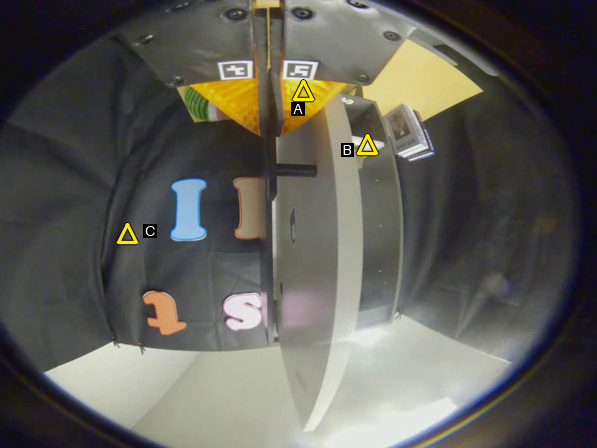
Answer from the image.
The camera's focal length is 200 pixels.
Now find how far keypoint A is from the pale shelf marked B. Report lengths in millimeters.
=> About 542 millimeters.
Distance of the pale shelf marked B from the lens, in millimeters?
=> About 544 millimeters.
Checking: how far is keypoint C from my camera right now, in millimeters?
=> About 583 millimeters.
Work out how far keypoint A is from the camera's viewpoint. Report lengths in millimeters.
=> About 81 millimeters.
